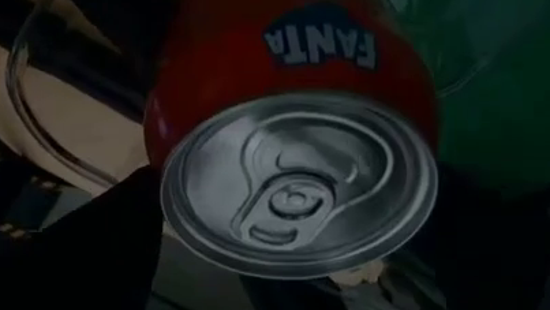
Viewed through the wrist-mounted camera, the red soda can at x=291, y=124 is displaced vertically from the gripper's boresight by 0.9 inches up.
